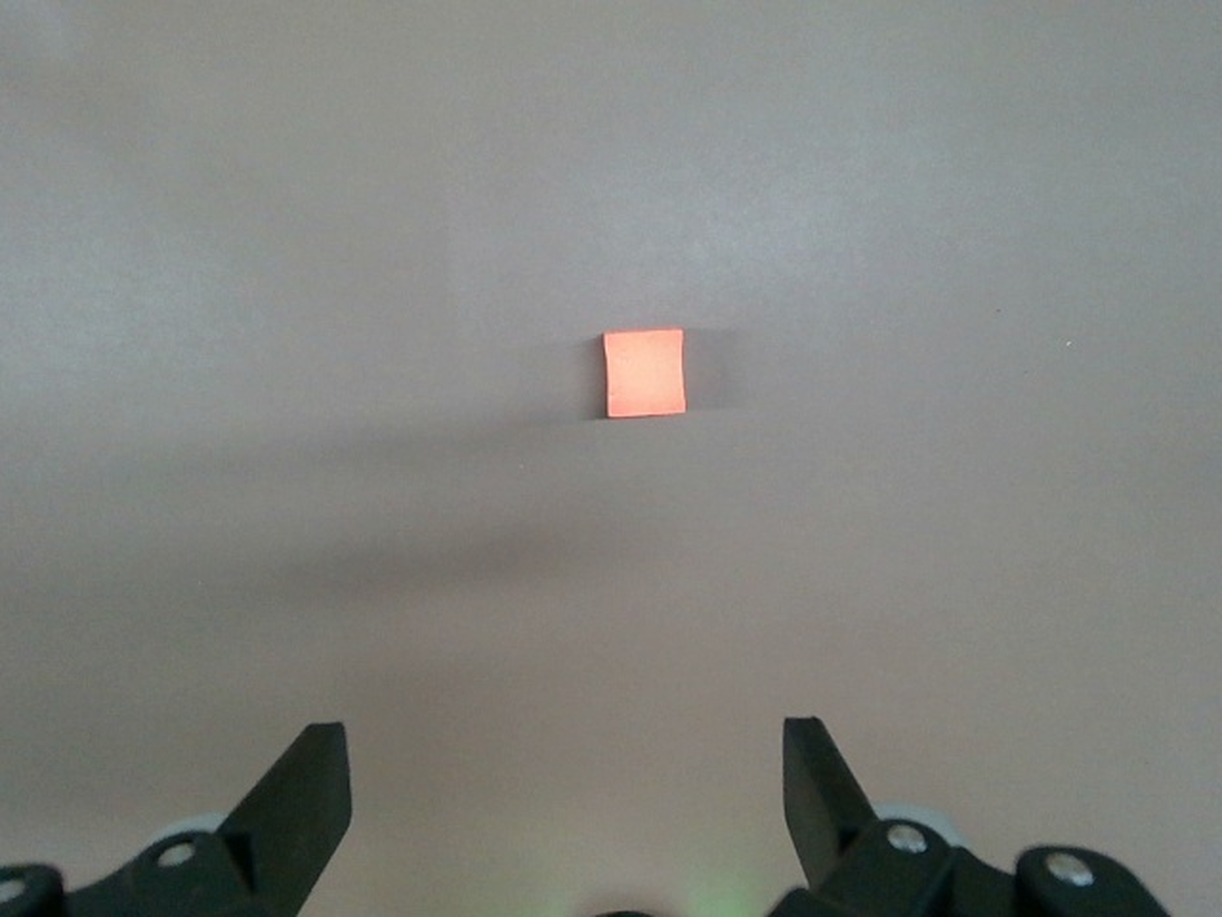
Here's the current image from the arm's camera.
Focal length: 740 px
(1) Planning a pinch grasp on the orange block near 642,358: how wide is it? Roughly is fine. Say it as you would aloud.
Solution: six centimetres
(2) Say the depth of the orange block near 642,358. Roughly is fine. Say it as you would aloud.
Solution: fifty-nine centimetres
